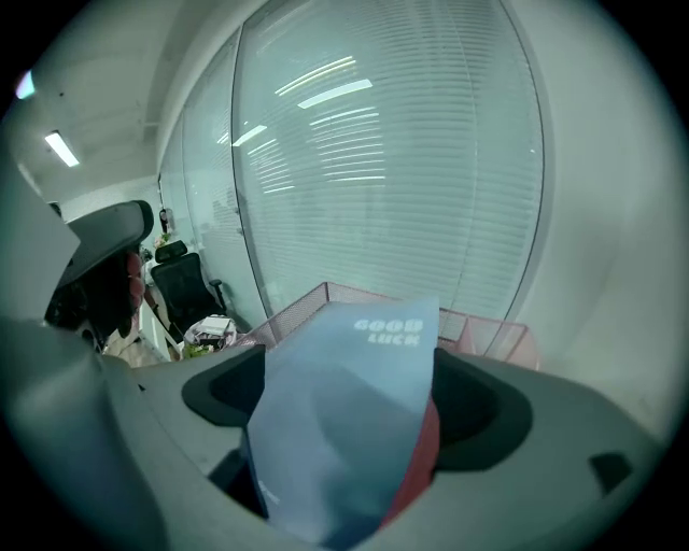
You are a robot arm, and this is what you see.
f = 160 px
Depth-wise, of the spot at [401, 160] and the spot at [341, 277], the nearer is the spot at [401, 160].
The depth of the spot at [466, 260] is 34.8 cm.
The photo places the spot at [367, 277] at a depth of 50.7 cm.
